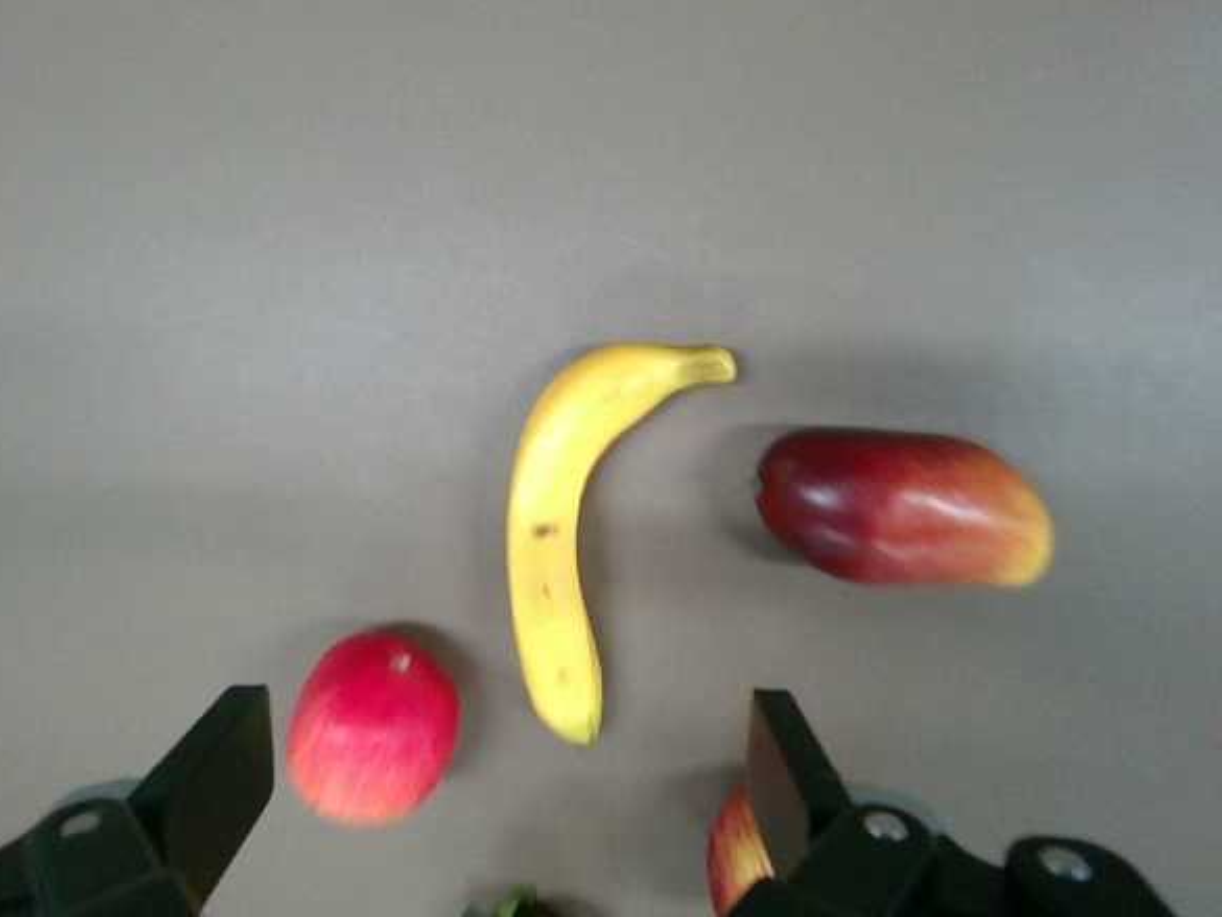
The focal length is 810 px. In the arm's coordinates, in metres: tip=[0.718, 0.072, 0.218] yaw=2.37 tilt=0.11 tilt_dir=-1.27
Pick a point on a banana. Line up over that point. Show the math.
Banana: pixel (567, 542)
Going straight down, the gripper lands at: (580, 548)
Gap right in the image ≈ -0.006 m
Gap up in the image ≈ 0.004 m
Image right, in the arm's axes = (cos(yaw), sin(yaw)) = (cos(2.37), sin(2.37)) = (-0.717, 0.697)
Image up, in the arm's axes = (-sin(yaw), cos(yaw)) = (-0.697, -0.717)
Move = gap right · image right + gap up · image up = -0.006 · (-0.717, 0.697) + 0.004 · (-0.697, -0.717) = (0.002, -0.007) m
New position = tip + move = (0.718, 0.072) + (0.002, -0.007) = (0.720, 0.065) m
Distance to move = √(0.002² + (-0.007)²) = 0.007 m
Lined up already (within 0.02 m)? 0.007 < 0.02, so yes
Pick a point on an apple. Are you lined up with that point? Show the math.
Apple: pixel (727, 859)
Going straight down, the gripper lands at: (580, 548)
Gap right in the image ≈ 0.062 m
Gap up in the image ≈ -0.134 m
Image right, in the arm's axes = (cos(yaw), sin(yaw)) = (cos(2.37), sin(2.37)) = (-0.717, 0.697)
Image up, in the arm's axes = (-sin(yaw), cos(yaw)) = (-0.697, -0.717)
Move = gap right · image right + gap up · image up = 0.062 · (-0.717, 0.697) + (-0.134) · (-0.697, -0.717) = (0.049, 0.139) m
New position = tip + move = (0.718, 0.072) + (0.049, 0.139) = (0.767, 0.211) m
Distance to move = √(0.049² + 0.139²) = 0.147 m
Lined up (within 0.02 m)? 0.147 ≥ 0.02, so no
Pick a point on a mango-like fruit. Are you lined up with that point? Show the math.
Mango-like fruit: pixel (901, 506)
Going straight down, the gripper lands at: (580, 548)
Gap right in the image ≈ 0.128 m
Gap up in the image ≈ 0.022 m
Image right, in the arm's axes = (cos(yaw), sin(yaw)) = (cos(2.37), sin(2.37)) = (-0.717, 0.697)
Image up, in the arm's axes = (-sin(yaw), cos(yaw)) = (-0.697, -0.717)
Move = gap right · image right + gap up · image up = 0.128 · (-0.717, 0.697) + 0.022 · (-0.697, -0.717) = (-0.107, 0.073) m
New position = tip + move = (0.718, 0.072) + (-0.107, 0.073) = (0.611, 0.145) m
Distance to move = √((-0.107)² + 0.073²) = 0.130 m
Lined up (within 0.02 m)? 0.130 ≥ 0.02, so no
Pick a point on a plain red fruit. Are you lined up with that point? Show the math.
Plain red fruit: pixel (370, 727)
Going straight down, the gripper lands at: (580, 548)
Gap right in the image ≈ -0.087 m
Gap up in the image ≈ -0.070 m
Image right, in the arm's axes = (cos(yaw), sin(yaw)) = (cos(2.37), sin(2.37)) = (-0.717, 0.697)
Image up, in the arm's axes = (-sin(yaw), cos(yaw)) = (-0.697, -0.717)
Move = gap right · image right + gap up · image up = -0.087 · (-0.717, 0.697) + (-0.070) · (-0.697, -0.717) = (0.111, -0.010) m
New position = tip + move = (0.718, 0.072) + (0.111, -0.010) = (0.829, 0.062) m
Distance to move = √(0.111² + (-0.010)²) = 0.111 m
Lined up (within 0.02 m)? 0.111 ≥ 0.02, so no
